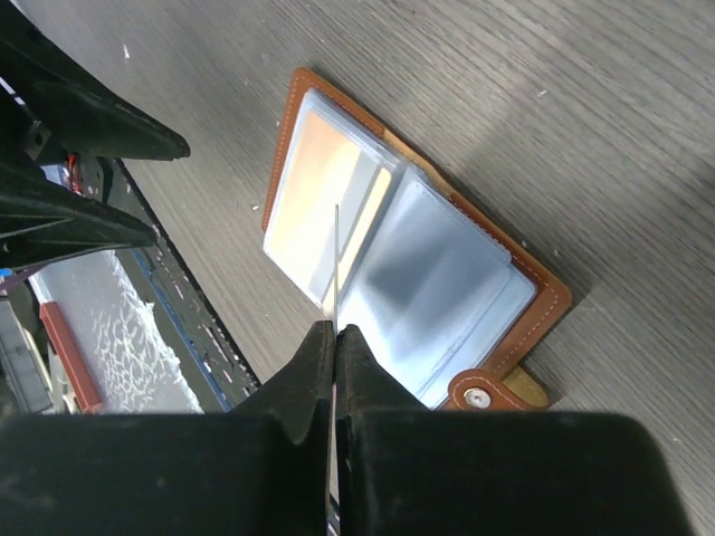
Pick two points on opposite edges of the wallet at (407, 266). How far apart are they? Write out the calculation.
True size ≈ 17.1 cm
Endpoints: (276, 147), (545, 391)
Size in the image = sqrt((545 - 276)^2 + (391 - 147)^2) = 363 px
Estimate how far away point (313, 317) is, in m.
0.282
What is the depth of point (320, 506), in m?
0.062
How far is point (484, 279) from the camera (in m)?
0.174
